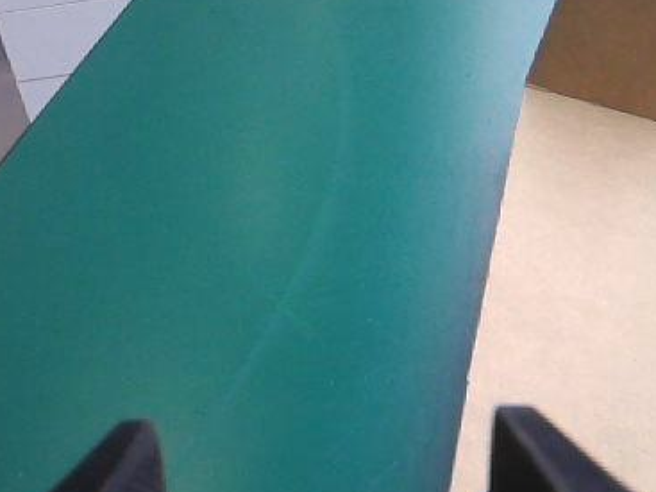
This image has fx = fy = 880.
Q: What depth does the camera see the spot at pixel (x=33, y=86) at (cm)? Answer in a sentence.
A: The image puts the spot at pixel (x=33, y=86) at a depth of 163.0 centimeters.
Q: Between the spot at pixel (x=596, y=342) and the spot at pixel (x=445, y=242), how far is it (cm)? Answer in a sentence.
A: The spot at pixel (x=445, y=242) and the spot at pixel (x=596, y=342) sit about 8.6 centimeters from each other.
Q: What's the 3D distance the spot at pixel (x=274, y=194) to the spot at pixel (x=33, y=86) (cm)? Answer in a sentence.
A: Measured point to point, the spot at pixel (x=274, y=194) and the spot at pixel (x=33, y=86) are 131.3 centimeters apart.
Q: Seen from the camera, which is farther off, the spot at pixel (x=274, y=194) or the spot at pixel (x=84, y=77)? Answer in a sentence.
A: As for the spot at pixel (x=274, y=194) and the spot at pixel (x=84, y=77), the farther away is the spot at pixel (x=84, y=77).
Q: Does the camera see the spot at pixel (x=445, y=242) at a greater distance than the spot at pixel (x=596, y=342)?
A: Yep
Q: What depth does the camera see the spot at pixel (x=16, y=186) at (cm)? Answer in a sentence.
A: The distance from the camera to the spot at pixel (x=16, y=186) is 47.7 centimeters.
